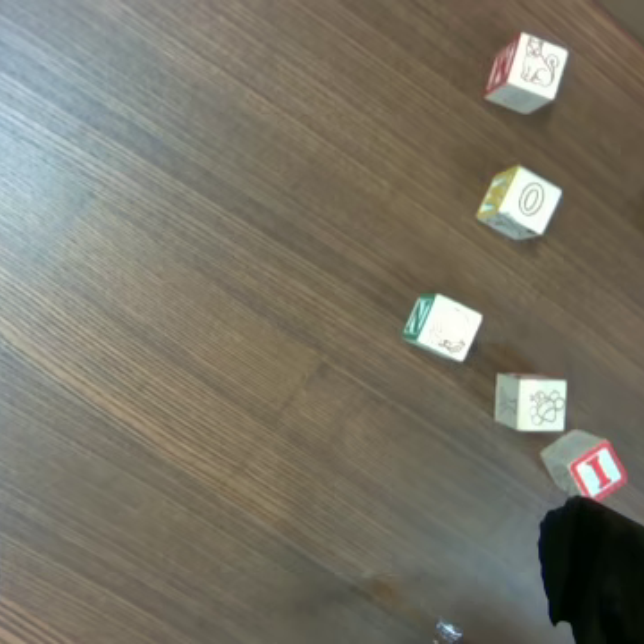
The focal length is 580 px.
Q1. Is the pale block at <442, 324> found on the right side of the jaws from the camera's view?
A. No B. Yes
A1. B

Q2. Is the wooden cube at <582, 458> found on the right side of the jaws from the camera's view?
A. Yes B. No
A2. A

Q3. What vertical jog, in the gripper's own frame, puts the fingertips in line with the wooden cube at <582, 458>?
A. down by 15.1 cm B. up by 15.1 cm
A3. A

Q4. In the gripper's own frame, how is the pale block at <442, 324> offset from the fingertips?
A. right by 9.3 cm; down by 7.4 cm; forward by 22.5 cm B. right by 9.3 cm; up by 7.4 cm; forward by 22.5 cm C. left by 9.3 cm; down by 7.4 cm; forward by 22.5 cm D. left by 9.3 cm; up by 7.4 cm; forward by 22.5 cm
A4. A

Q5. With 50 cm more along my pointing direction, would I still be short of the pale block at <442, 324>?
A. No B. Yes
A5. A

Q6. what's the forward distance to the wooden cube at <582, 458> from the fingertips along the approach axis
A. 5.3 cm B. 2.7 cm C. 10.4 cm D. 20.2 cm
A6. D

